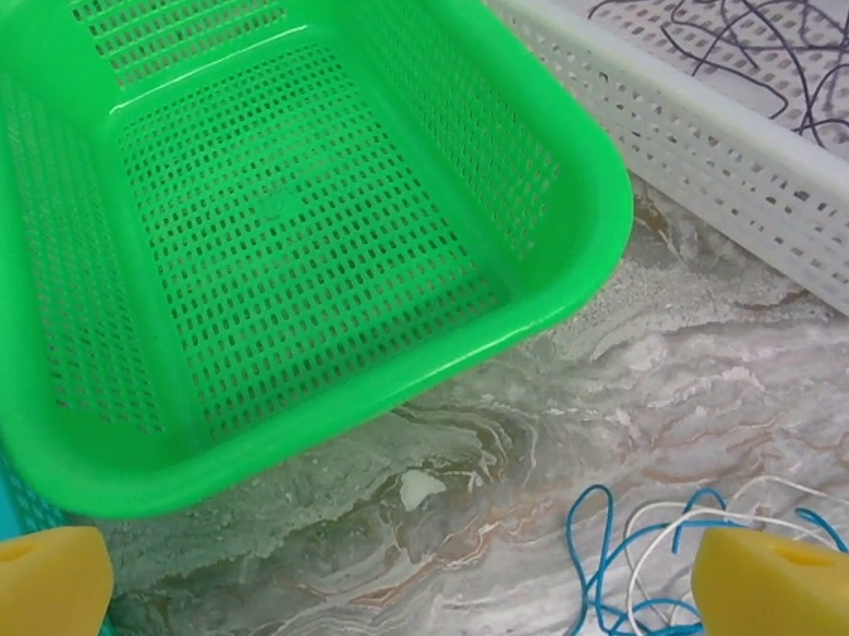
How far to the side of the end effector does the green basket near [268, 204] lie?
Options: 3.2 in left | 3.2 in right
3.2 in left
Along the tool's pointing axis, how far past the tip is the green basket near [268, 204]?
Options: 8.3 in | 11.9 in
11.9 in
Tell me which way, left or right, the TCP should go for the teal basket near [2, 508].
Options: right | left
left
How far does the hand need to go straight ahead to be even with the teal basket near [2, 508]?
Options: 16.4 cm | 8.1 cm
8.1 cm
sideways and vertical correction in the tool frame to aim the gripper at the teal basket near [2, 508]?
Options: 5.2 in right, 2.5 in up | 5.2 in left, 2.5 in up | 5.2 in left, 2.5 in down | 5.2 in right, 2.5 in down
5.2 in left, 2.5 in down
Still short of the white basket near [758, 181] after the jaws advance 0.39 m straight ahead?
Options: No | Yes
No
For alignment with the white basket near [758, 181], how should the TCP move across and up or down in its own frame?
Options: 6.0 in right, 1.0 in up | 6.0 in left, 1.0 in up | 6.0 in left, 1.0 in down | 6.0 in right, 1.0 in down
6.0 in right, 1.0 in up
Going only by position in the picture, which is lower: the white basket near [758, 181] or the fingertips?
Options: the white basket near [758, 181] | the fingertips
the fingertips
